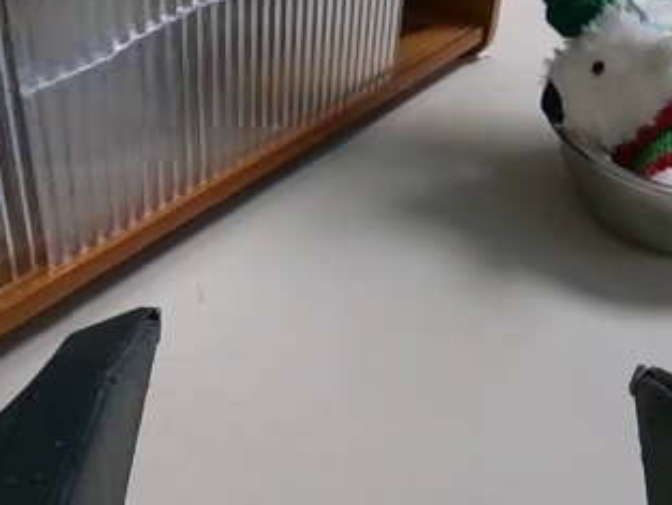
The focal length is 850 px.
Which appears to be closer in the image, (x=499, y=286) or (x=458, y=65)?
(x=499, y=286)

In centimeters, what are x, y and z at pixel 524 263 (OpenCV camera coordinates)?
(7.9, 0.5, 35.3)

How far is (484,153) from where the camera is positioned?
431mm

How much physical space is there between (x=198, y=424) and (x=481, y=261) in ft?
0.470

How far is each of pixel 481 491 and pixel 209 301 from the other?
126 millimetres

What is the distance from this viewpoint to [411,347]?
30.7 centimetres

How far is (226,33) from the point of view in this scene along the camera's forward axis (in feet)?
1.077

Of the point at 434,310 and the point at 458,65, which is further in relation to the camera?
the point at 458,65

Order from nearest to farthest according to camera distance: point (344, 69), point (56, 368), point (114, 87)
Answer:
point (56, 368) < point (114, 87) < point (344, 69)

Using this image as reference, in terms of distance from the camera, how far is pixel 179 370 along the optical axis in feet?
0.939

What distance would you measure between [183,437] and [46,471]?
0.196 m

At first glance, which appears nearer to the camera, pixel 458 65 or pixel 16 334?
pixel 16 334

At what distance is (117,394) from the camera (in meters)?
0.086

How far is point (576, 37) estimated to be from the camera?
362 millimetres

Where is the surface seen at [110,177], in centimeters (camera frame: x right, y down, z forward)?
(-8.0, -2.6, 30.3)

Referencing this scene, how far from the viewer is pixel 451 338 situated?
0.312 m

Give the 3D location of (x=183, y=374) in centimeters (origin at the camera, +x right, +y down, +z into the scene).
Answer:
(-5.1, 4.1, 28.5)

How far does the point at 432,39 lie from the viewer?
19.69 inches

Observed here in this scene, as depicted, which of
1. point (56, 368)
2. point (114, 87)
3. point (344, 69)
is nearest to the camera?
point (56, 368)

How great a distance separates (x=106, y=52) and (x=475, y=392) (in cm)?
16.7

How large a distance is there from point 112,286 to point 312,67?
13.6cm

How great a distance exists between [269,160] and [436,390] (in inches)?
5.48

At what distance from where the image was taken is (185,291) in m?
0.324
